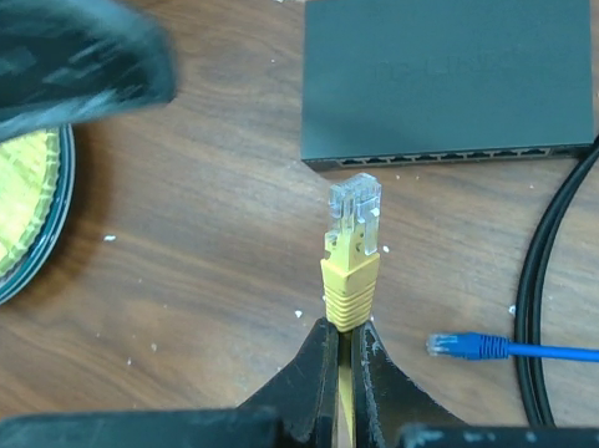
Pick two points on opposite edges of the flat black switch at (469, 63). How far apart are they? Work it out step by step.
Real size ≈ 15.7 cm
Edge pixels: (304, 73), (590, 57)
Apparent size = √((590 − 304)² + (73 − 57)²) = 286 px
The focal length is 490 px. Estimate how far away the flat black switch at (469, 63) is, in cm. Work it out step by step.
Distance from the camera = focal length × real size ÷ apparent size = 490 × 15.7 ÷ 286 = 26.9 cm
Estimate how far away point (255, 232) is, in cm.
31.8
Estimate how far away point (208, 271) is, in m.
0.33
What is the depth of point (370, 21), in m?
0.28
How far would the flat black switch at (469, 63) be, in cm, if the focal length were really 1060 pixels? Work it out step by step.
Distance from the camera = focal length × real size ÷ apparent size = 1060 × 15.7 ÷ 286 = 58.2 cm
